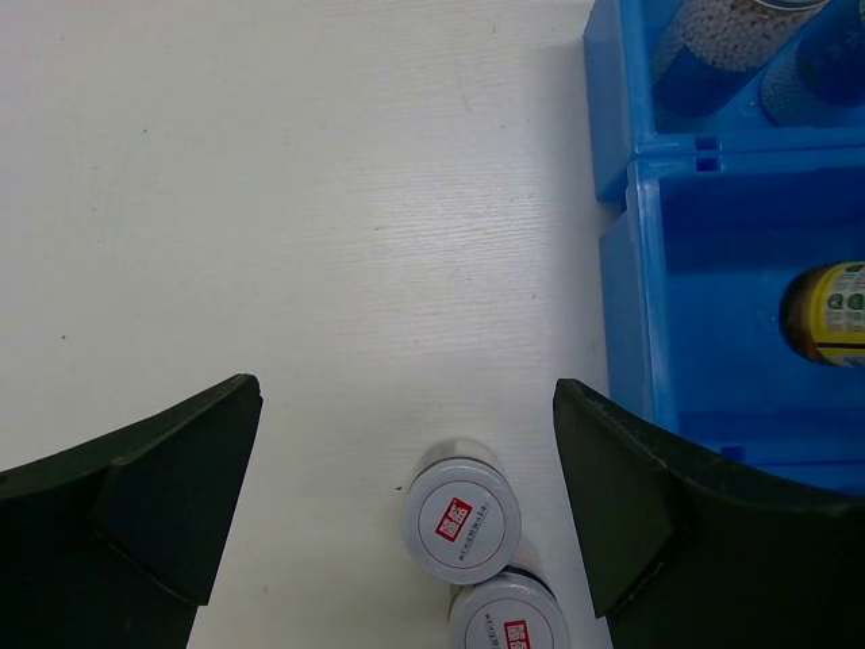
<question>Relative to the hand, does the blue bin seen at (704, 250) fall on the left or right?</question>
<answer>right</answer>
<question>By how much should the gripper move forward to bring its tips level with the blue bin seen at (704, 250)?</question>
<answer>about 19.1 centimeters</answer>
